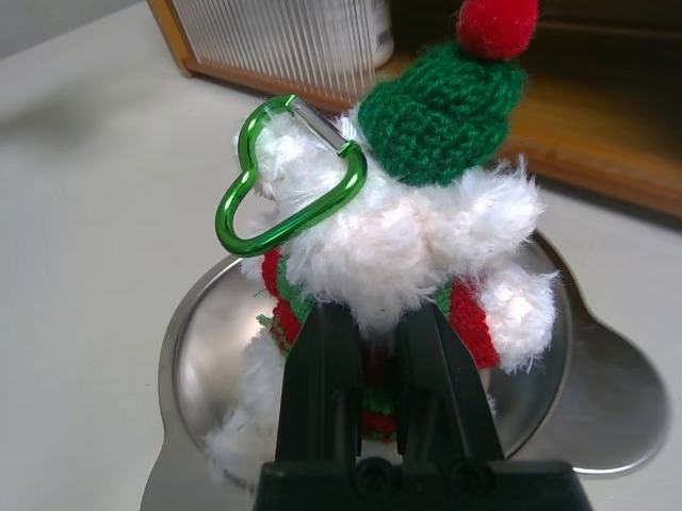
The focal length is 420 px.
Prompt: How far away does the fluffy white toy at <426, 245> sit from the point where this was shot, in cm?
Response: 8.6

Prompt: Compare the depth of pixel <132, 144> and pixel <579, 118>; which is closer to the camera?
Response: pixel <579, 118>

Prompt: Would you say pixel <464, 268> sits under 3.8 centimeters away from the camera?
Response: no

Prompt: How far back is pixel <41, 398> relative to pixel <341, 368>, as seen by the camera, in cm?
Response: 13.1

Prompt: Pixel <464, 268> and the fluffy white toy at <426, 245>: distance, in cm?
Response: 1.1

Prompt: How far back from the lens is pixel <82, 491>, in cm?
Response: 16.9

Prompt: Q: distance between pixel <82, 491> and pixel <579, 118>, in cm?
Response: 31.0

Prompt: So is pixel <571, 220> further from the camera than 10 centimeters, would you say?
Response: yes

